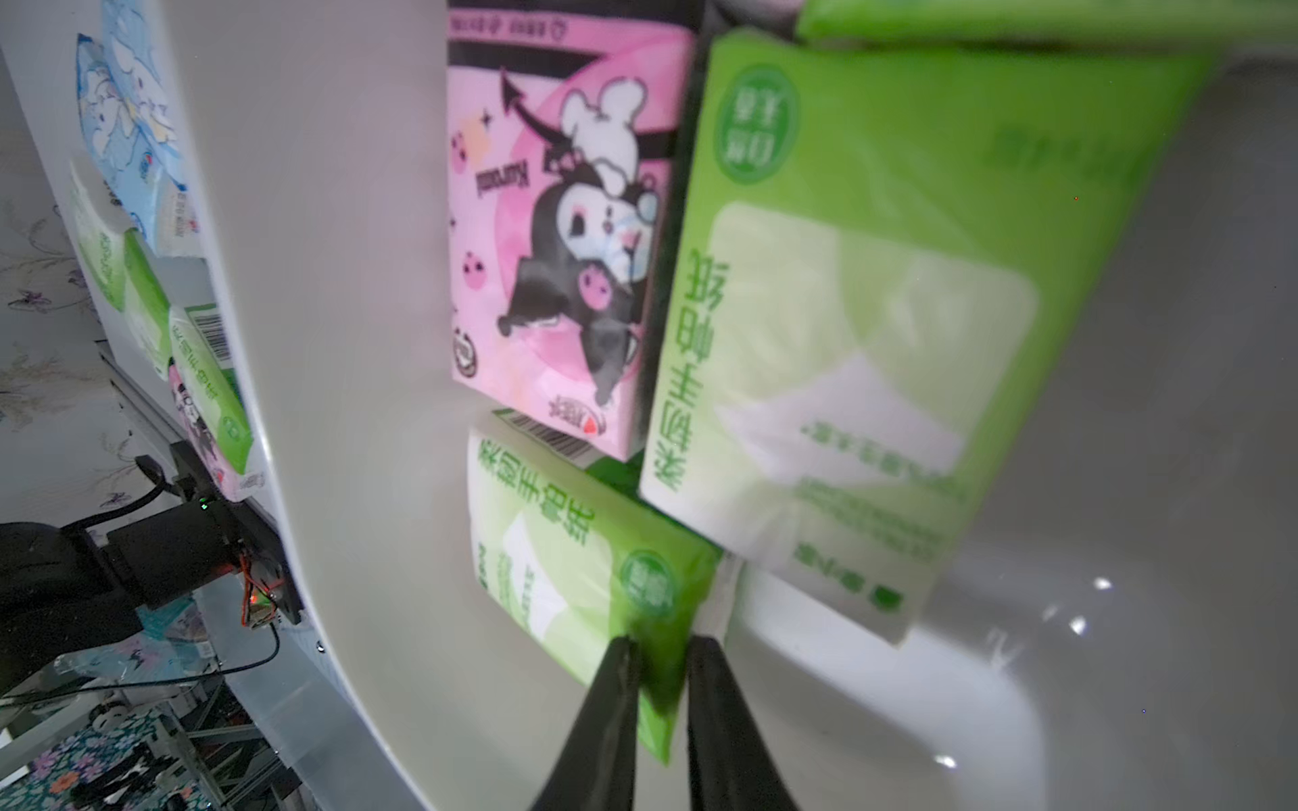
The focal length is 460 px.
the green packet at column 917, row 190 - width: 50 mm
